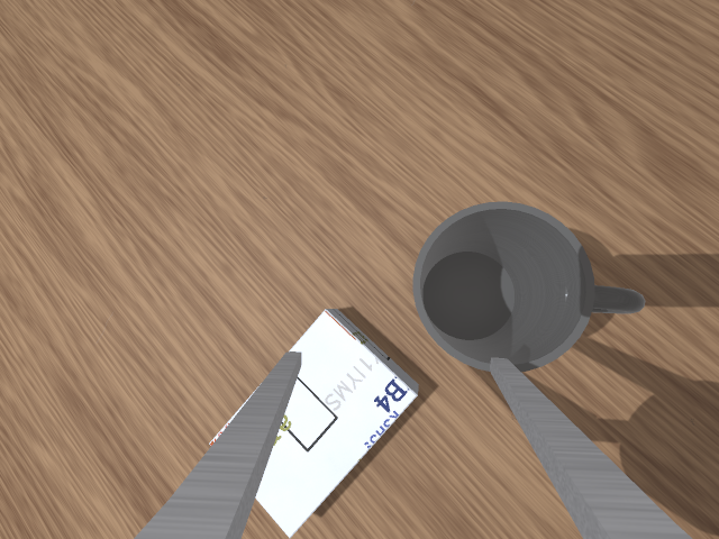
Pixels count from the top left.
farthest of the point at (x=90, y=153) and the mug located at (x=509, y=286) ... point at (x=90, y=153)
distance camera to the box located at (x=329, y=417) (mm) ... 219
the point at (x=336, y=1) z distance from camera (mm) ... 288
